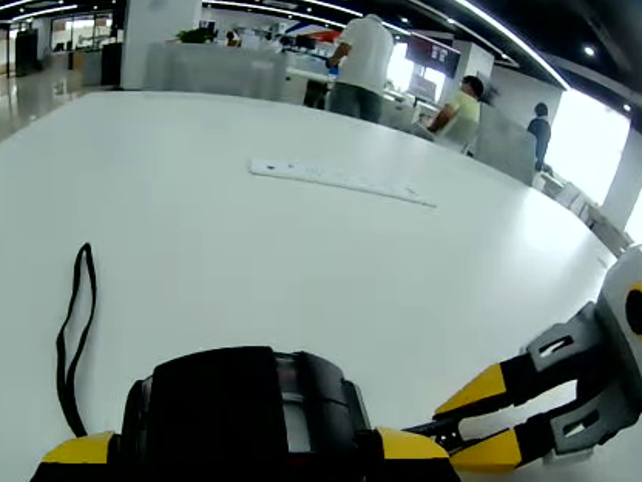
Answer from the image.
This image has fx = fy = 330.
Q: point column 230, row 200 or the case located at column 238, row 442 nearer to camera
Reply in plain English.
A: That's the case located at column 238, row 442.
Q: The case located at column 238, row 442 and point column 361, row 164: distance in cm? Reply in plain English.
A: 53 centimeters or so.
Q: Tell me the distance between point column 230, row 200 and point column 480, row 249. (in cm) Reply in plain English.
A: ~33 centimeters
